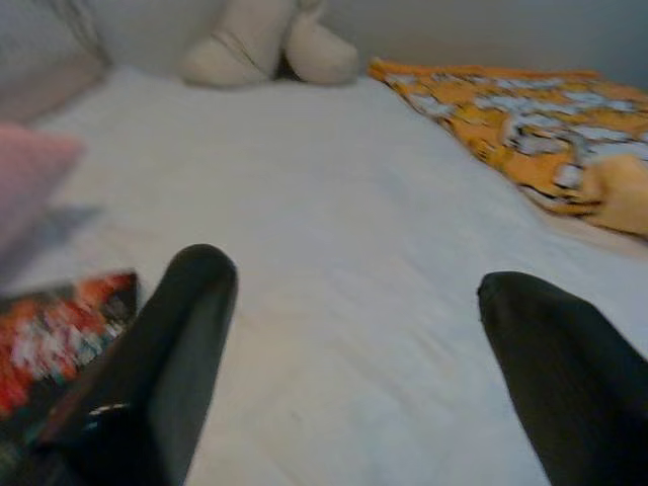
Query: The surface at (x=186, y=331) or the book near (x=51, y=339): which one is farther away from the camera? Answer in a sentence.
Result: In this photo, of the surface at (x=186, y=331) and the book near (x=51, y=339), the more distant one is the book near (x=51, y=339).
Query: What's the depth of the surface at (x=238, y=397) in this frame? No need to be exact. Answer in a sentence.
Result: The distance between the lens and the surface at (x=238, y=397) is 302 mm.
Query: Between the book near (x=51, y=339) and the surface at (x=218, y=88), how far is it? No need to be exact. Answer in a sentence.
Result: The book near (x=51, y=339) lies at a distance from the surface at (x=218, y=88) of about 858 mm.
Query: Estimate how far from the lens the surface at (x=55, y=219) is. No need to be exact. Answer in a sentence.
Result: The surface at (x=55, y=219) sits 485 mm from the camera.
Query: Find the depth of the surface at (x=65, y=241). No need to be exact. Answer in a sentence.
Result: Measured from the camera, the surface at (x=65, y=241) is 448 mm away.
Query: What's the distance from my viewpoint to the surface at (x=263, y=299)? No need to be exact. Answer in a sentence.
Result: The distance between the lens and the surface at (x=263, y=299) is 389 mm.
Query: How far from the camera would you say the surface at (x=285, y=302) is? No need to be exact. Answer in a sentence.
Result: Seen from the camera, the surface at (x=285, y=302) lies at a depth of 387 mm.
